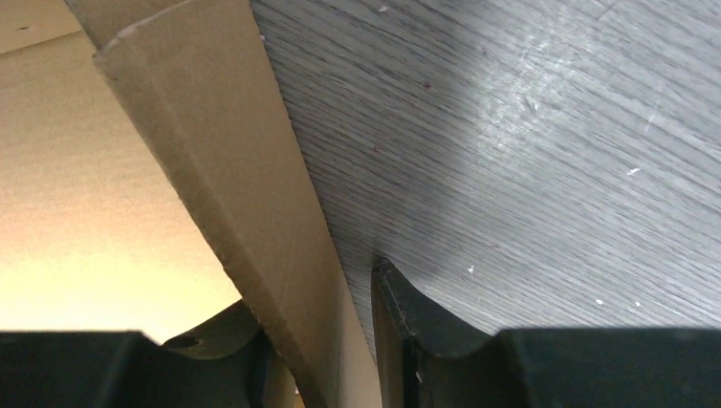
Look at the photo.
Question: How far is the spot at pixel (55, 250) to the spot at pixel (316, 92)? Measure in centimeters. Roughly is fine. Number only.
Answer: 14

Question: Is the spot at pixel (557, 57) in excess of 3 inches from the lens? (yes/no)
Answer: Yes.

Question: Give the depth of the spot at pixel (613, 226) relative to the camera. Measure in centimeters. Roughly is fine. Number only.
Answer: 13

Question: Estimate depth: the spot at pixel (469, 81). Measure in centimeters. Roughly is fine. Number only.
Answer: 11

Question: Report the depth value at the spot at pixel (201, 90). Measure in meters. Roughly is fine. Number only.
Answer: 0.07

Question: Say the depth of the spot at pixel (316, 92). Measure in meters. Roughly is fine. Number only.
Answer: 0.12

